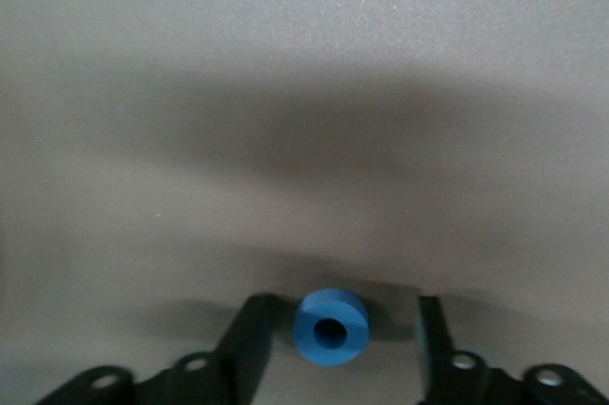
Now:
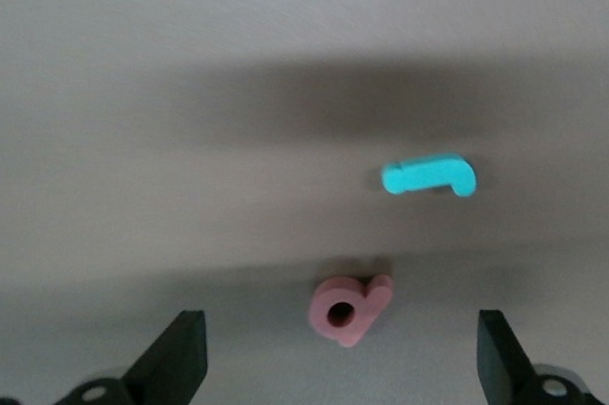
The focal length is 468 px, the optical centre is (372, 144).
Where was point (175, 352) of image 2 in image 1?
on the gripper
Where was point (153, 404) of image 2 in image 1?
on the gripper
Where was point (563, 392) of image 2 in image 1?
on the gripper
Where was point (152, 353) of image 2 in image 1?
on the gripper
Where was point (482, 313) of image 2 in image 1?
on the gripper
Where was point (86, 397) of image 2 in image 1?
on the gripper
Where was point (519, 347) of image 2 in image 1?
on the gripper
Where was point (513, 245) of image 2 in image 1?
out of view
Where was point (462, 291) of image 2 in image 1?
out of view
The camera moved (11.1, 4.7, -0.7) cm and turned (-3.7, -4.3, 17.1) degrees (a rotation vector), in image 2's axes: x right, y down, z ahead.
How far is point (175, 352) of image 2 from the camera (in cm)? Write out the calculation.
Match in image 1: it moves with the camera, so can't triangulate
Estimated depth ≈ 12.7 cm
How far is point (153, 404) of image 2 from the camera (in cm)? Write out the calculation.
Match in image 1: it moves with the camera, so can't triangulate
Estimated depth ≈ 11.5 cm
